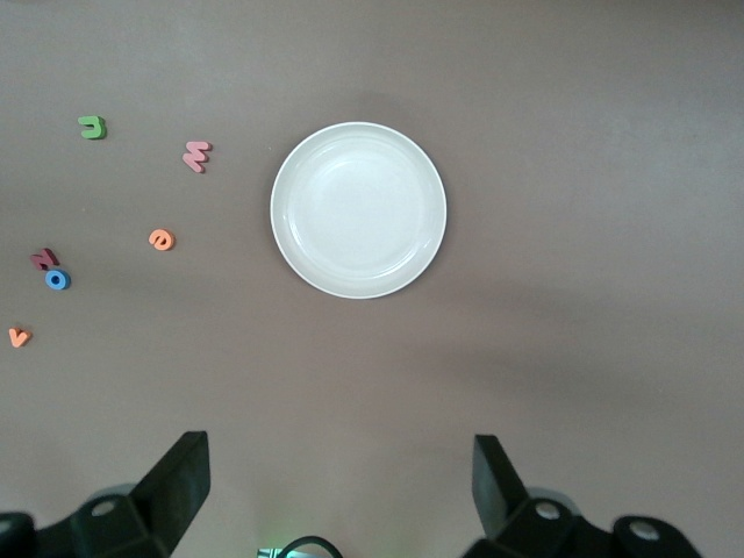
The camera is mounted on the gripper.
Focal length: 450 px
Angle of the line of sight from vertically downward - 14°
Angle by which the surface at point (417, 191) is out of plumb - 71°
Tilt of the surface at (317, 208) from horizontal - 3°
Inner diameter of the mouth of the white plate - 0.18 m
